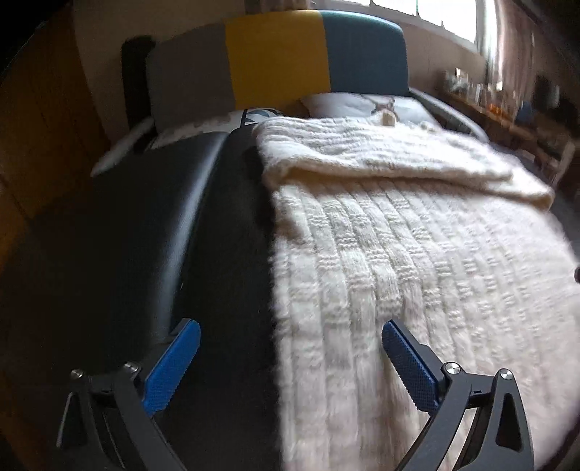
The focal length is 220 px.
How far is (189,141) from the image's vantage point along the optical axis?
13.52 inches

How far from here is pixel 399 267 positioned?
124 mm

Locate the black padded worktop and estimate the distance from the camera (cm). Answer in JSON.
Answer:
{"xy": [163, 217], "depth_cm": 22.0}

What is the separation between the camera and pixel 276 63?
0.62m

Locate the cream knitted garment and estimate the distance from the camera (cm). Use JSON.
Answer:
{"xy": [398, 254], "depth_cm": 13.1}

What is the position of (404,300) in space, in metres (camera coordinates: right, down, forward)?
(0.066, 0.027, 0.114)

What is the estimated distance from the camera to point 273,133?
0.687ft

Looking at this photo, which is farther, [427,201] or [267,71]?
[267,71]

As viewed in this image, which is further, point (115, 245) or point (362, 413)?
point (115, 245)

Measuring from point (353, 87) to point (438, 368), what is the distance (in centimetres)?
96.0

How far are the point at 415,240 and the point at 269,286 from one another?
0.359ft

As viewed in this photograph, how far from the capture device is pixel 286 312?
11.7 centimetres

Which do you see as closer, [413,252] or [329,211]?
[413,252]

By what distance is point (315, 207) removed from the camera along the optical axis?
0.16 metres

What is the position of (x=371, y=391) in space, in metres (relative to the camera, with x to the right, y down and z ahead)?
(0.042, 0.071, 0.092)

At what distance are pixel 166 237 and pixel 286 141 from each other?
0.15 meters

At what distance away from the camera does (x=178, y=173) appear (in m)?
0.28

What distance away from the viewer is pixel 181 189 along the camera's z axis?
0.815 feet
